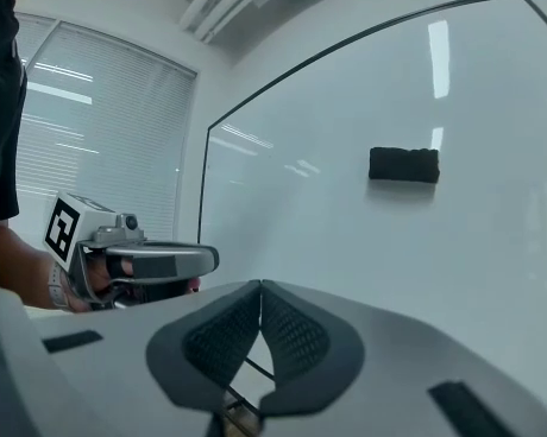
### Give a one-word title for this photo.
Whiteboard

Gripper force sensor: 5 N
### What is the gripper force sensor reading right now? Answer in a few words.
5 N

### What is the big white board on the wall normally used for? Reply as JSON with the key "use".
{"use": "writing and drawing with dry-erase markers"}

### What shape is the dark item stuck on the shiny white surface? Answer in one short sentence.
It is roughly rectangular.

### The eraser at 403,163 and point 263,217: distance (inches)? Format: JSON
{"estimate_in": 14.2}

